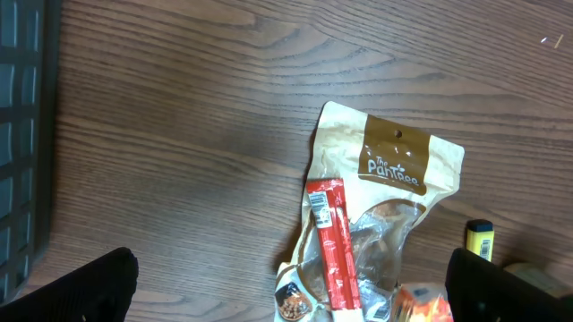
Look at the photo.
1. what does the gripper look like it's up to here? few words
picking up small packaged items from a table
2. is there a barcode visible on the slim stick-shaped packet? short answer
yes, near its top end
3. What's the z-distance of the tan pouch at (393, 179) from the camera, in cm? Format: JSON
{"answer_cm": 26.7}
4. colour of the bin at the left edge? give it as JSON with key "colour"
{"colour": "black"}
